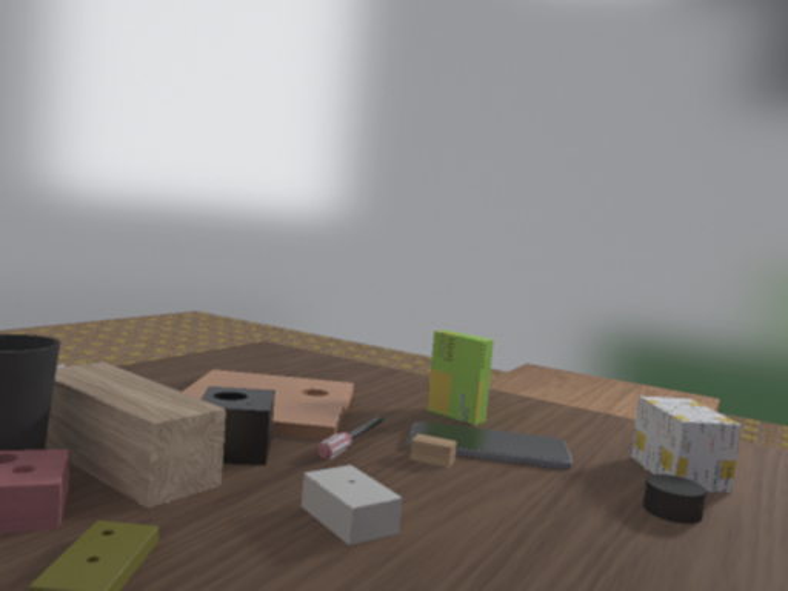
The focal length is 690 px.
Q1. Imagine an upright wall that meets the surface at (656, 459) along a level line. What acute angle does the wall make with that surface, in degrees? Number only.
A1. 0

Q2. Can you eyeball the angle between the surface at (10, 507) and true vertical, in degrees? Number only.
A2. 0

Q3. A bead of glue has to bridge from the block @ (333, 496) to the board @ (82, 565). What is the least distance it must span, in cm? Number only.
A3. 10

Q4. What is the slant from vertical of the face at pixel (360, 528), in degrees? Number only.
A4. 0

